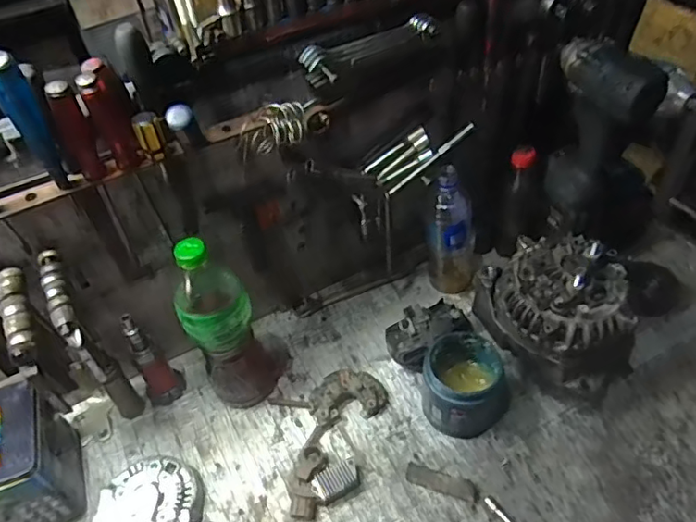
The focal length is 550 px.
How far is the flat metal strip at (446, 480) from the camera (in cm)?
64.7
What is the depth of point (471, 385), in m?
0.634
